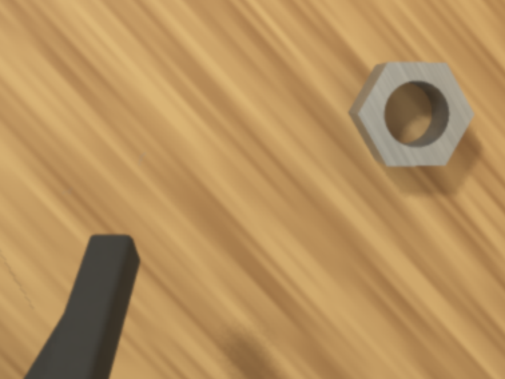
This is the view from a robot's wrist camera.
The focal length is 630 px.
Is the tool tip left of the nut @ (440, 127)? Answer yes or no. yes
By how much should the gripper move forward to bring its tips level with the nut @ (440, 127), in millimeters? approximately 50 mm
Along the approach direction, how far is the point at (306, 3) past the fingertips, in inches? approximately 2.9 in
